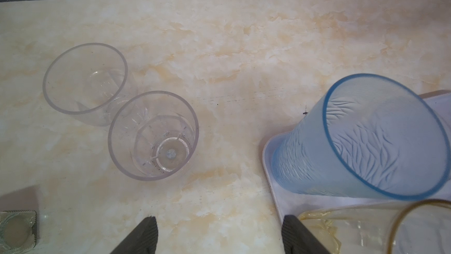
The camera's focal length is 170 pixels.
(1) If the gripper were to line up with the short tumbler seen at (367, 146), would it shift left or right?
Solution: right
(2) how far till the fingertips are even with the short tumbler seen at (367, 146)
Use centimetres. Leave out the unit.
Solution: 7.8
